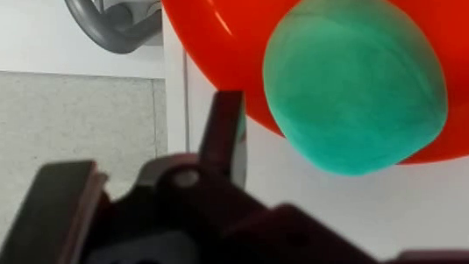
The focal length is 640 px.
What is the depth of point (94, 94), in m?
1.174
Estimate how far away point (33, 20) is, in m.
0.676
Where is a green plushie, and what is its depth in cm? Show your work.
Position in the image: (356, 93)
Edges: (299, 2), (403, 159)
Size in the image = sqrt((403 - 299)^2 + (159 - 2)^2) = 188 px
Real size ≈ 6.1 cm
Distance from the camera = focal length * real size / size in the image = 640 * 6.1 / 188 = 20.8 cm
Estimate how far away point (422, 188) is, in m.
0.268
